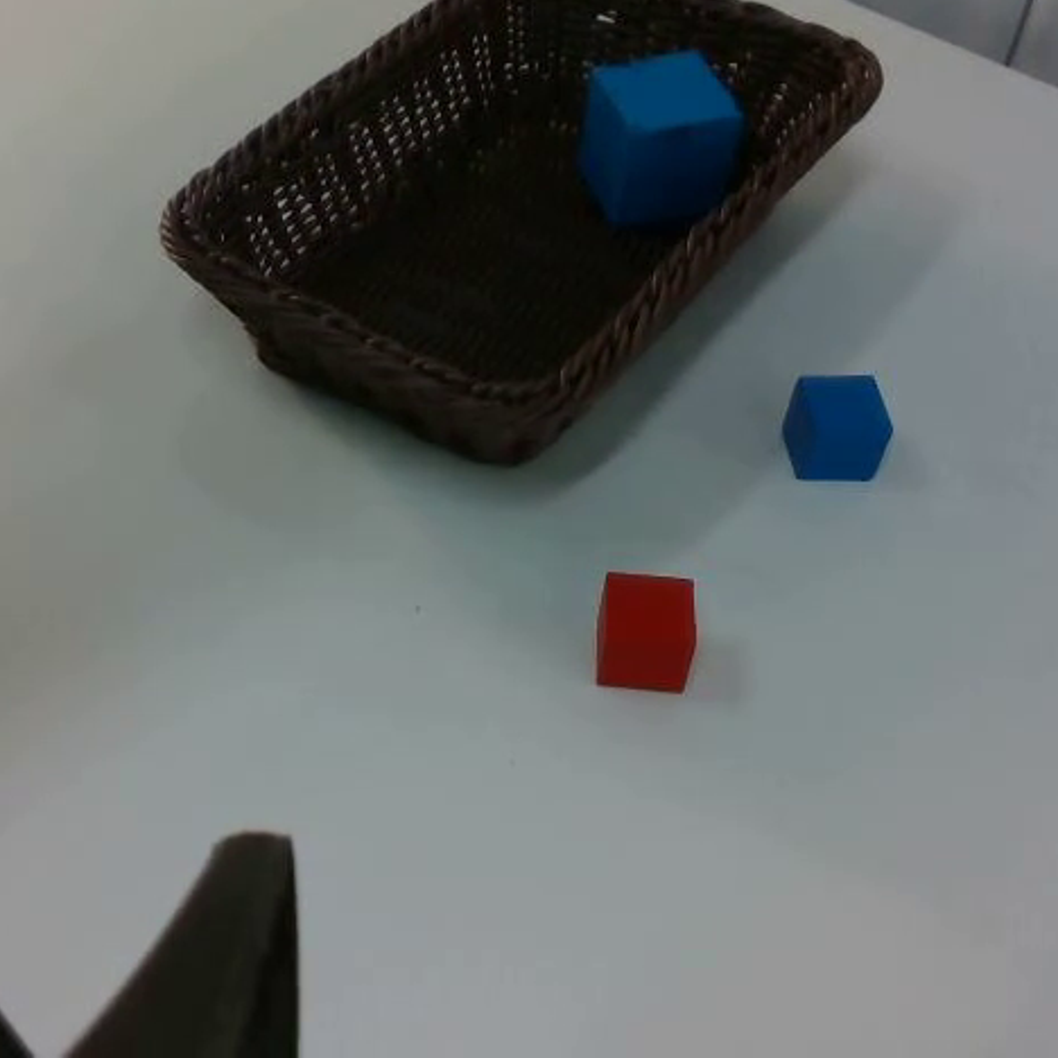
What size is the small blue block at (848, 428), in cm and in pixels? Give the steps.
True span ≈ 4.1 cm
Edges: (783, 428), (891, 428)
Apparent span = 891 - 783 = 108 px
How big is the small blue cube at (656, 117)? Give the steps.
True span ≈ 7.0 cm
Edges: (646, 60), (675, 222)
Apparent span = √((675 - 646)² + (222 - 60)²) = 165 px
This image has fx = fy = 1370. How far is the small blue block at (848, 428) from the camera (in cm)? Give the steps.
Distance from the camera = focal length × true span / apparent span = 1370 × 4.1 / 108 = 52.0 cm
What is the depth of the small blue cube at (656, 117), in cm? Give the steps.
Distance from the camera = focal length × true span / apparent span = 1370 × 7.0 / 165 = 58.1 cm
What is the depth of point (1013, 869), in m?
0.423
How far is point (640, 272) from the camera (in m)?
0.600
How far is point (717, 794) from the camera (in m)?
0.442
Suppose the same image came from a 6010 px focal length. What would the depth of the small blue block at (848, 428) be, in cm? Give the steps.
Distance from the camera = focal length × true span / apparent span = 6010 × 4.1 / 108 = 228.2 cm
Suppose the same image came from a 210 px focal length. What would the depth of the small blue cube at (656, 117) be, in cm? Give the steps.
Distance from the camera = focal length × true span / apparent span = 210 × 7.0 / 165 = 8.9 cm
